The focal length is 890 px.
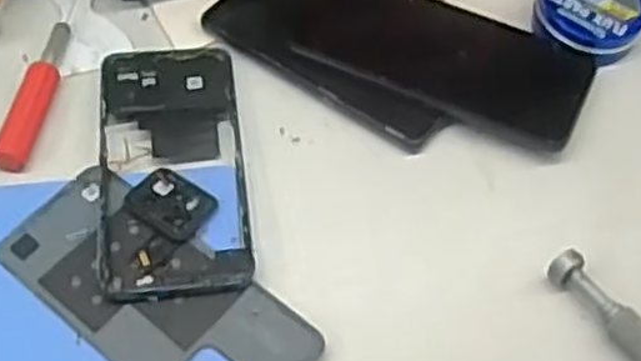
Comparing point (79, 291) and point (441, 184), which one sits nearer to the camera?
point (79, 291)

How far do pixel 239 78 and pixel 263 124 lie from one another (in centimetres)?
3.4

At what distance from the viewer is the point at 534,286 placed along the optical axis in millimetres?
439

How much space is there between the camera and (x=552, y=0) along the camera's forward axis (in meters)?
0.521

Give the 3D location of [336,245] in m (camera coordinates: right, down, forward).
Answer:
(0.008, 0.033, 0.454)

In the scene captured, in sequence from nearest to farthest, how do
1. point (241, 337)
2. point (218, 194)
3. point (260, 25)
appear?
point (241, 337), point (218, 194), point (260, 25)

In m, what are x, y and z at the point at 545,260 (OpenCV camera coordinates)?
(0.112, 0.040, 0.446)

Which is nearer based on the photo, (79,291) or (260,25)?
(79,291)

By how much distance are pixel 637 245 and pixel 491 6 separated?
0.177 m

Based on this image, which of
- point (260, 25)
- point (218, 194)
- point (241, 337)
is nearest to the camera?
point (241, 337)

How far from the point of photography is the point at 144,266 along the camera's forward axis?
1.429ft

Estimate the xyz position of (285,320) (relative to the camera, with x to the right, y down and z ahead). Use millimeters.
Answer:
(-17, 66, 422)

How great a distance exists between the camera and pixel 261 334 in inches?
16.45

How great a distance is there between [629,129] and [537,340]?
0.471ft

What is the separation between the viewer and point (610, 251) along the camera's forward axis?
1.474 feet

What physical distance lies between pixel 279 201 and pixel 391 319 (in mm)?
89

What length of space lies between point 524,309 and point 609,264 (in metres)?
0.051

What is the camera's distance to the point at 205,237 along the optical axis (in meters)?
0.445

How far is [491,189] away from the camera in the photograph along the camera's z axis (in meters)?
0.472

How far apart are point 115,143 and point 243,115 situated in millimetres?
72

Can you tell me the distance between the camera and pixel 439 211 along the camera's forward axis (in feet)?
1.527

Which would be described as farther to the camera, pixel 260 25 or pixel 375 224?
pixel 260 25

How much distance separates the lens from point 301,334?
0.419m
